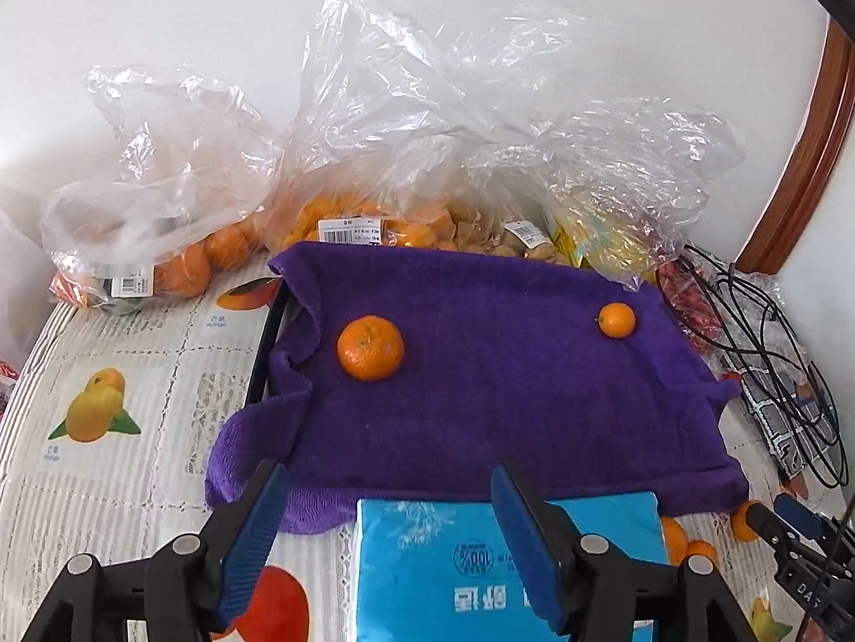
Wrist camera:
Tell me: right or left, which way does the small orange at pixel [617, 320] have to move to be centred across the width of the photo?
A) left
B) right
A
Is the large orange at pixel [370, 347] narrow enough to fit between fingers with a 2.1 centimeters opening?
A) Yes
B) No
B
which direction does the large orange at pixel [370, 347] need to be dragged to reach the small orange at pixel [617, 320], right or left?
A) right
B) left
A
Seen from the camera, does the blue tissue pack have to move closer or farther to get over to the small orange at pixel [617, 320]?
A) closer
B) farther
B
Does the large orange at pixel [370, 347] have to move farther from or closer to the camera to get to the blue tissue pack?
A) farther
B) closer
B
